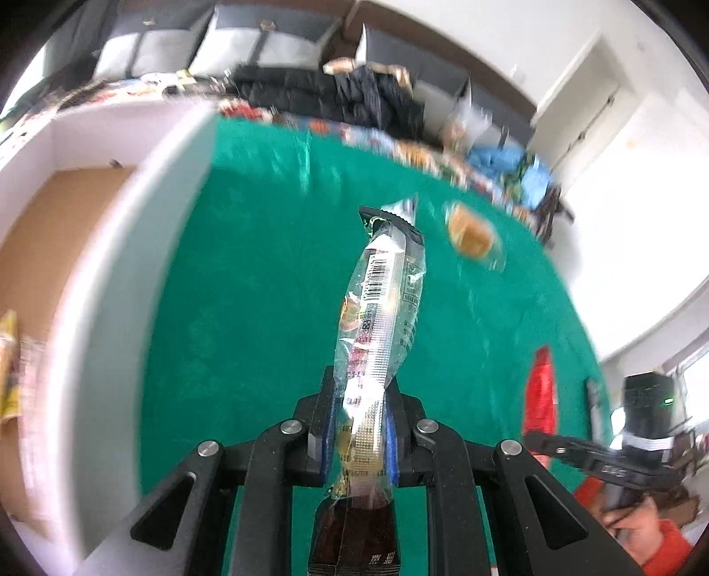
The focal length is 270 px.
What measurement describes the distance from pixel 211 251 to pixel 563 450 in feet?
1.309

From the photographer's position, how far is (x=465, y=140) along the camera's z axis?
1126 millimetres

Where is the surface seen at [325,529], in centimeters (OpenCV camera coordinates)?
(-1.0, 7.3, 6.7)

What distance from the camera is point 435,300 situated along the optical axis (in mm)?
341

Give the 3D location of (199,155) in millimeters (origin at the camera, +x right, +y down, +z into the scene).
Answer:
(-172, -162, 227)

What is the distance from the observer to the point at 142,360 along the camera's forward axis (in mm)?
157

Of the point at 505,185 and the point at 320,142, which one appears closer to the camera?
the point at 320,142

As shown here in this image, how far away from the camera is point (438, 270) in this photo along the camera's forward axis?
37.8 cm

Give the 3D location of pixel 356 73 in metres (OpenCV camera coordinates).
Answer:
(-0.005, -0.859, 0.745)

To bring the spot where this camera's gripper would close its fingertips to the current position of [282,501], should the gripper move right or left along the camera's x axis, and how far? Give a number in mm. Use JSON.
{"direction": "left", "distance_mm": 17}

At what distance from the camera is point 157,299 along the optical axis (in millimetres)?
187

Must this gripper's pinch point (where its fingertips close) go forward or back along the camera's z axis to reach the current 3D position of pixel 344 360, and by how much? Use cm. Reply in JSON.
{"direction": "back", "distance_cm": 2.5}

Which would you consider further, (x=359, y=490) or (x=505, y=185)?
(x=505, y=185)

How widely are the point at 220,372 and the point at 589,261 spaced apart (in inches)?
91.37

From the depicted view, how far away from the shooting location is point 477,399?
0.280m

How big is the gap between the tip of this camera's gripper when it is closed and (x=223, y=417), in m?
0.119

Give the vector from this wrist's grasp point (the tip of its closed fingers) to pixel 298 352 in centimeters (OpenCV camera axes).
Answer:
(-5.1, 0.6, 9.9)

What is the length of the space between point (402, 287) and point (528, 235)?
803 mm

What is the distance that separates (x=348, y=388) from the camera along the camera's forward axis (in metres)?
0.100

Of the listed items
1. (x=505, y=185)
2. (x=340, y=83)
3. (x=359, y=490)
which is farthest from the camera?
(x=505, y=185)

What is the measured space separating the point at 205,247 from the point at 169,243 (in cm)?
4.6

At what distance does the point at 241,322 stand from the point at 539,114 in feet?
6.983

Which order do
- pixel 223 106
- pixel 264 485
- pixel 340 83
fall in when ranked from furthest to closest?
pixel 340 83 → pixel 223 106 → pixel 264 485

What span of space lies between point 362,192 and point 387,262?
0.343 m

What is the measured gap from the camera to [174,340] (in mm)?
187

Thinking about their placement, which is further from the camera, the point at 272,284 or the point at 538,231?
the point at 538,231

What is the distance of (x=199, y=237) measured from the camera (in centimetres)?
24.8
